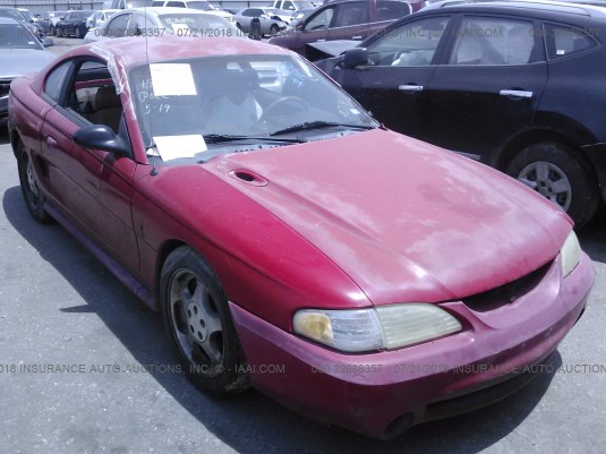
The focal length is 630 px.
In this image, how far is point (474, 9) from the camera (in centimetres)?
532

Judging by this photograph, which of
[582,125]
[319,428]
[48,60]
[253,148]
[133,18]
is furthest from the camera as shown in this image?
[133,18]

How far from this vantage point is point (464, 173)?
3196 mm

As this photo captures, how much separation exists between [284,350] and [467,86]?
3.61m

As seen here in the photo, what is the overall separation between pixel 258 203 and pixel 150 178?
70 cm

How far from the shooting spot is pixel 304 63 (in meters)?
4.17

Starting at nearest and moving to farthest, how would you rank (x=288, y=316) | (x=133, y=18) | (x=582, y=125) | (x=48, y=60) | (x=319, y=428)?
1. (x=288, y=316)
2. (x=319, y=428)
3. (x=582, y=125)
4. (x=48, y=60)
5. (x=133, y=18)

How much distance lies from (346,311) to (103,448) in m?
1.19

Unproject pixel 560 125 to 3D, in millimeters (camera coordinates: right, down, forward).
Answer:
(1883, -746, 4589)

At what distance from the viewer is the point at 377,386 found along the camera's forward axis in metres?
2.14

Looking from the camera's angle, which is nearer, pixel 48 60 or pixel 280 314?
pixel 280 314

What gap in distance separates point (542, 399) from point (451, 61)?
133 inches

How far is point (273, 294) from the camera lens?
231cm

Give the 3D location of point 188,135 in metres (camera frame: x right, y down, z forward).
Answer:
(-0.60, -0.48, 3.31)

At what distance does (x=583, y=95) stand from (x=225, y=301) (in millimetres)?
3254

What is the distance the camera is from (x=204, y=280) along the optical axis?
2.63m

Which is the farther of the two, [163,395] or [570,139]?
[570,139]

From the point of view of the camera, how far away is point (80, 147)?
145 inches

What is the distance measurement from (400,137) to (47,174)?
253 centimetres

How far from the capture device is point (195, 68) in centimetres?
360

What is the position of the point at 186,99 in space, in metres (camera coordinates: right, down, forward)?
(-0.64, -0.70, 3.44)

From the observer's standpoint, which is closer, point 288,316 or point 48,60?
point 288,316

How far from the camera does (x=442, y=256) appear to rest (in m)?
2.42
